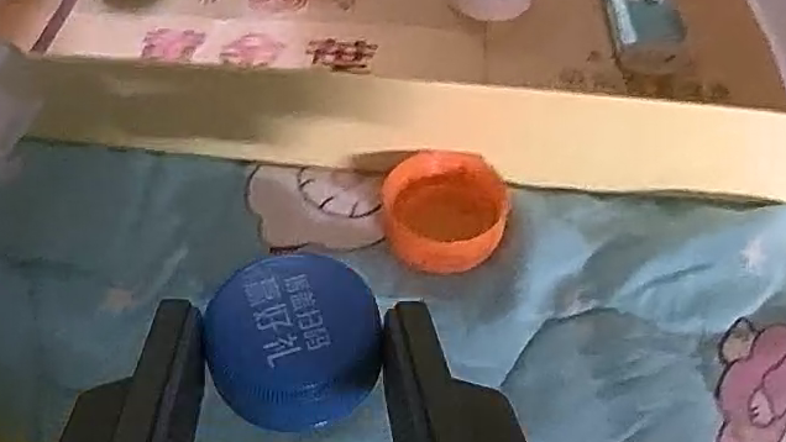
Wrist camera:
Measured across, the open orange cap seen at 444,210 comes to 3.1 cm.
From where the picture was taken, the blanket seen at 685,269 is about 16.6 cm away.
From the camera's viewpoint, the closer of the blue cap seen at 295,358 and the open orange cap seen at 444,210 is the blue cap.
